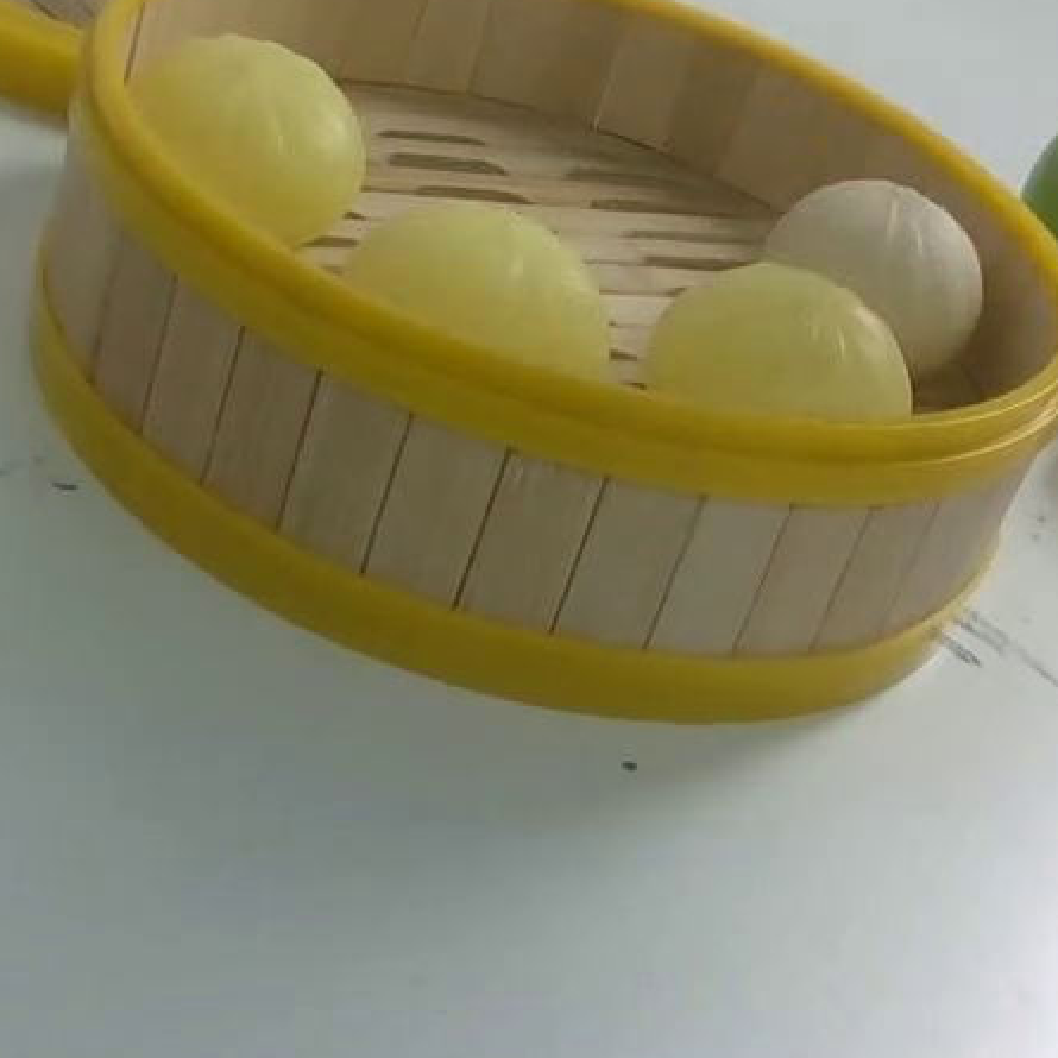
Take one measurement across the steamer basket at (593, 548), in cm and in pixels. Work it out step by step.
Actual span ≈ 19.9 cm
Opposite edges: (62, 176), (1014, 493)
Apparent span = √((1014 − 62)² + (493 − 176)²) = 1003 px
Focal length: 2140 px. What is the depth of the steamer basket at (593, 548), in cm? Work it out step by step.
Depth = focal length × actual span ÷ apparent span = 2140 × 19.9 ÷ 1003 = 42.5 cm
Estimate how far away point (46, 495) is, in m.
0.415
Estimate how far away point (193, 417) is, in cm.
40.2
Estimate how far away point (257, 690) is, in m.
0.384
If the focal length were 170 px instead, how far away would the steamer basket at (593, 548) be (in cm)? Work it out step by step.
Depth = focal length × actual span ÷ apparent span = 170 × 19.9 ÷ 1003 = 3.4 cm
